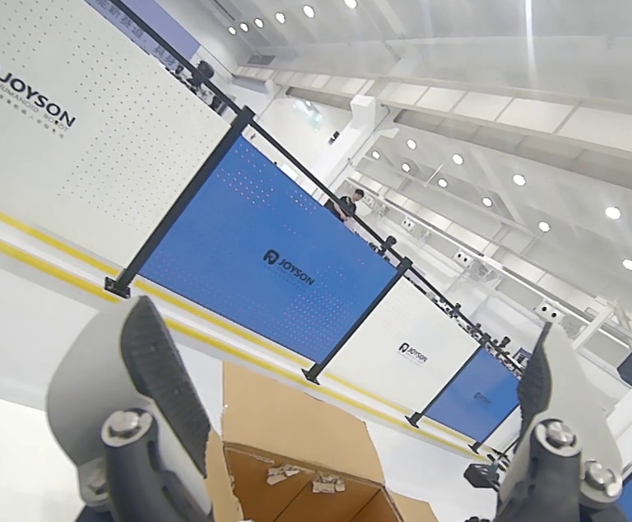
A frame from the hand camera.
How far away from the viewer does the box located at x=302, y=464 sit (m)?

About 0.490 m.

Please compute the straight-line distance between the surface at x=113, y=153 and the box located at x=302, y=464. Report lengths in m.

About 1.915 m.

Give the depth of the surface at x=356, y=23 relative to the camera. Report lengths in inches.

About 465.2 in.

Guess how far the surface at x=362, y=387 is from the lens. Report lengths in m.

About 3.277 m.

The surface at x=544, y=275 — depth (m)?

About 9.148 m.

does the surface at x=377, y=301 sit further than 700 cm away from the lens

No.

